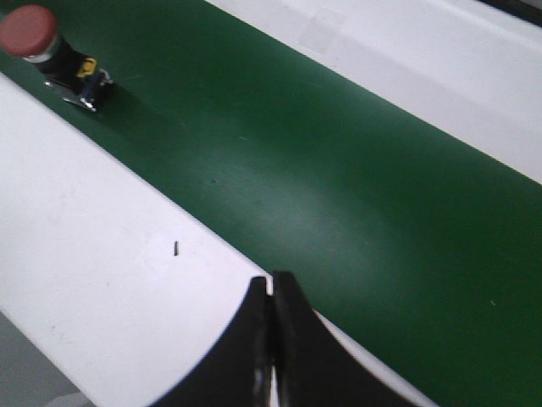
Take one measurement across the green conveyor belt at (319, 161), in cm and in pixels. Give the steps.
Real span ≈ 14.4 cm
Edge pixels: (248, 256), (371, 94)
Span in pixels = √((371 − 248)² + (256 − 94)²) = 203 px
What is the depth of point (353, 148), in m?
0.290
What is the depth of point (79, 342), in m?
0.350
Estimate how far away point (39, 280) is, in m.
0.373
